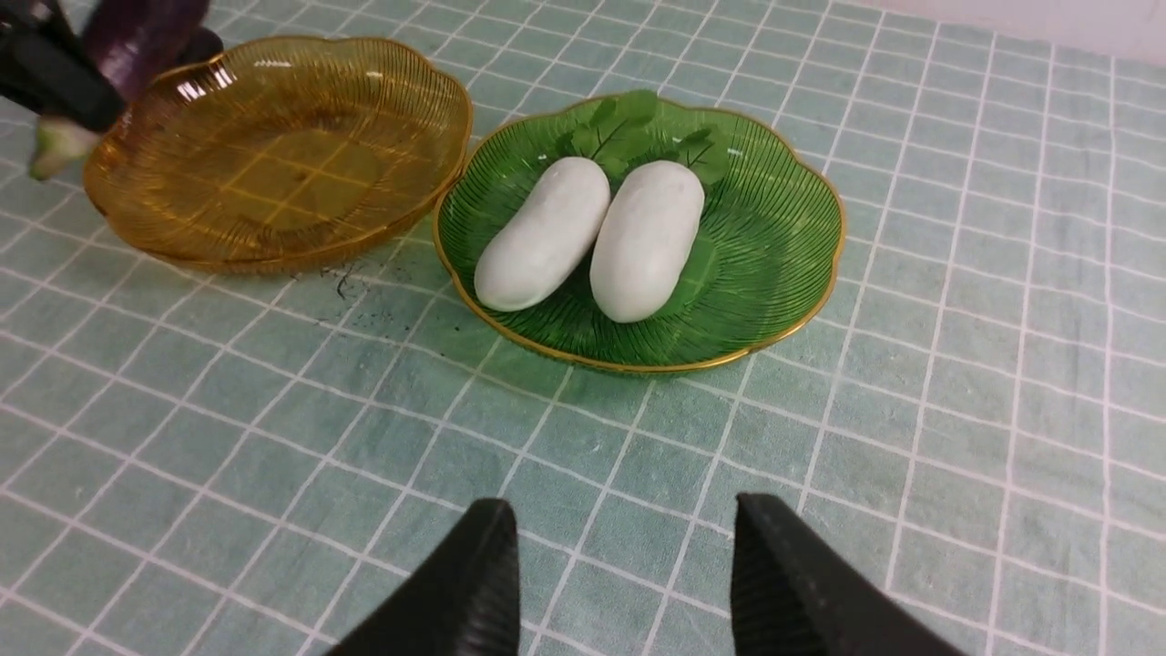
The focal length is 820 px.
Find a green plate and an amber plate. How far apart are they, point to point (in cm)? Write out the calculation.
Green plate: at (759, 274), depth ≈ 53.3 cm
Amber plate: at (281, 156), depth ≈ 61.3 cm
Offset in the image plane ≈ 35.1 cm
Depth offset = 61.3 - 53.3 = 8.0 cm
Straight-line distance = √(offset in the image plane² + depth offset²) = √(35.1² + 8.0²) = 36.0 cm
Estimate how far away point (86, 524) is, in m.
0.422
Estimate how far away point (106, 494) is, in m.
0.433
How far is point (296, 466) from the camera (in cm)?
44.0
